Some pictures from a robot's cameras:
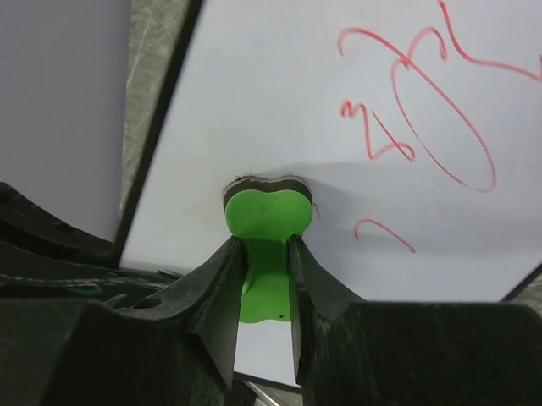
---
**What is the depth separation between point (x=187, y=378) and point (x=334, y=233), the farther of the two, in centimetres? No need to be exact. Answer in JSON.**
{"value_cm": 9}

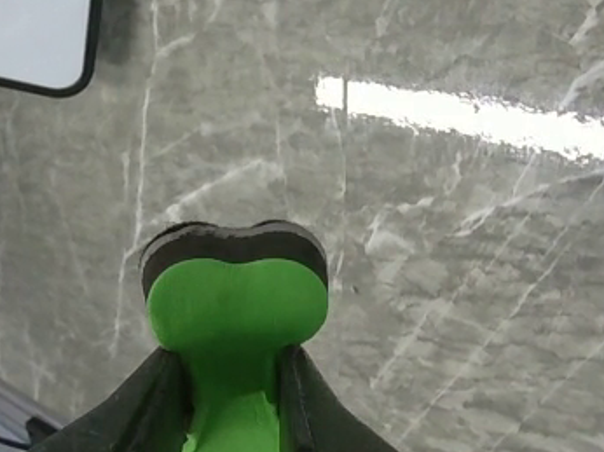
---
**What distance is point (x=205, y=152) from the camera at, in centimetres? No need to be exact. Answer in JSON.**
{"value_cm": 36}

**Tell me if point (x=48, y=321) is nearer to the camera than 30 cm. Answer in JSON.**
{"value": false}

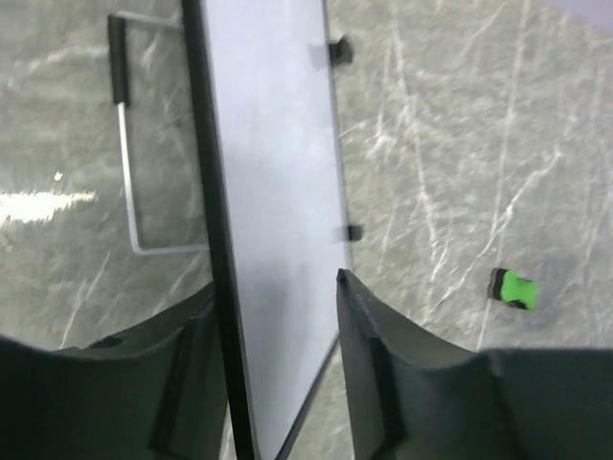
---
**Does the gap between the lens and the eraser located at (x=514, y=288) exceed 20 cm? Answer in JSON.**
{"value": true}

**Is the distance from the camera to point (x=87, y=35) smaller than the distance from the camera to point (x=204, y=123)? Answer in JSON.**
{"value": false}

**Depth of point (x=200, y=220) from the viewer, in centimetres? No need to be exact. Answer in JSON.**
{"value_cm": 27}

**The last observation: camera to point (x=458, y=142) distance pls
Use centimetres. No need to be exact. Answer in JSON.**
{"value_cm": 41}

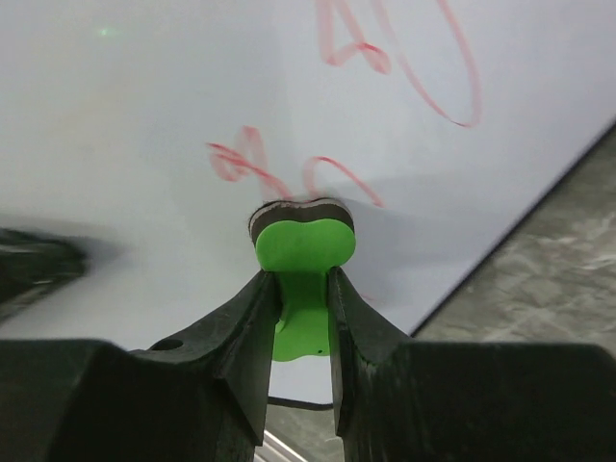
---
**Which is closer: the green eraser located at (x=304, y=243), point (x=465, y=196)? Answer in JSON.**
{"value": "green eraser located at (x=304, y=243)"}

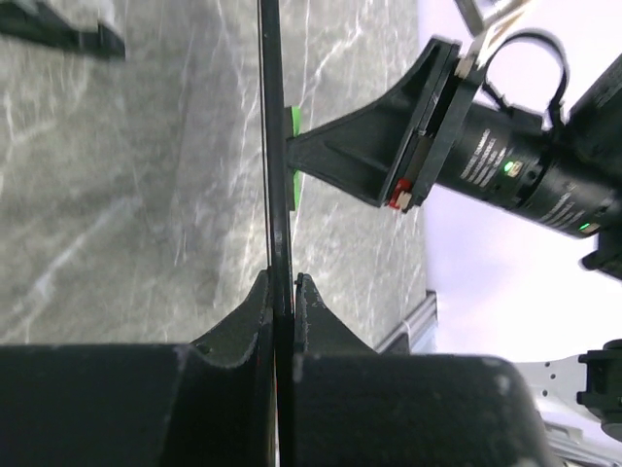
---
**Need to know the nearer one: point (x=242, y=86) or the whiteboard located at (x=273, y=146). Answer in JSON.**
{"value": "whiteboard located at (x=273, y=146)"}

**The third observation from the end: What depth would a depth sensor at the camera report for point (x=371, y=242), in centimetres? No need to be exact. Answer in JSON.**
{"value_cm": 35}

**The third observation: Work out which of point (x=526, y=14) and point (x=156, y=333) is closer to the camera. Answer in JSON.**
{"value": "point (x=156, y=333)"}

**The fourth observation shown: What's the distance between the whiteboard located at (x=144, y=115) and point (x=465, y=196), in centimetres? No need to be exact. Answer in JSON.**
{"value_cm": 12}

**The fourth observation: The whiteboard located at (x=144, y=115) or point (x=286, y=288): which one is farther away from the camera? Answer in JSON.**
{"value": "point (x=286, y=288)"}

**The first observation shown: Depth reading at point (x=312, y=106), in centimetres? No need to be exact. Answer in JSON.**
{"value_cm": 13}

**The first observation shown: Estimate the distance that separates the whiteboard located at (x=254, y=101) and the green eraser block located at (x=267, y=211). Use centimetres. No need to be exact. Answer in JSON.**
{"value_cm": 4}

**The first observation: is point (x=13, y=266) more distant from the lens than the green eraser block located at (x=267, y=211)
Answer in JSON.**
{"value": true}

